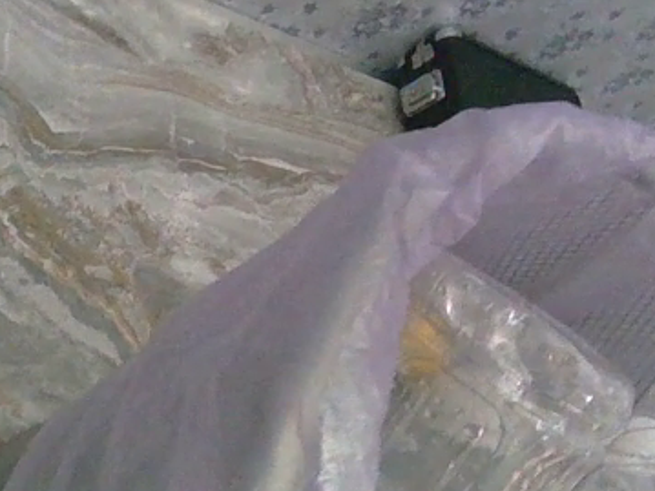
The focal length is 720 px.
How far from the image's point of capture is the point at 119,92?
1.420ft

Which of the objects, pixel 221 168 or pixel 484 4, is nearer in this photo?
pixel 221 168

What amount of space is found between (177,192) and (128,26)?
11.4 cm

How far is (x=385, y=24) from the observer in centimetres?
59.7

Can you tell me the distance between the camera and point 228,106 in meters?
0.49

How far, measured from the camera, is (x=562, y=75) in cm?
71.1

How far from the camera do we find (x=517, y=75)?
0.65 meters

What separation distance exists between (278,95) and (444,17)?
167 millimetres

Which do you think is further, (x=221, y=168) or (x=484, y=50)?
(x=484, y=50)

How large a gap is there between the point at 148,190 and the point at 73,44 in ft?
0.32

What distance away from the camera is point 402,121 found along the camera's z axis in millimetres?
619

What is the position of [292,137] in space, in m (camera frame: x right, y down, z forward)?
(-0.026, -0.078, 0.524)

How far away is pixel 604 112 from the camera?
2.595ft

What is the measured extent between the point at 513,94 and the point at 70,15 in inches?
14.87

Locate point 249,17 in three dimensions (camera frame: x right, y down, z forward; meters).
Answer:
(-0.059, -0.170, 0.537)

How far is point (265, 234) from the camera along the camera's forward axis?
47.5cm

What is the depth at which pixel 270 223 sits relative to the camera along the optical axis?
48.2 centimetres

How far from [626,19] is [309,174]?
12.86 inches

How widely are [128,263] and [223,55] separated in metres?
0.18

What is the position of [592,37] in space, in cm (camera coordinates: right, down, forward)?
(23.5, -18.5, 65.7)
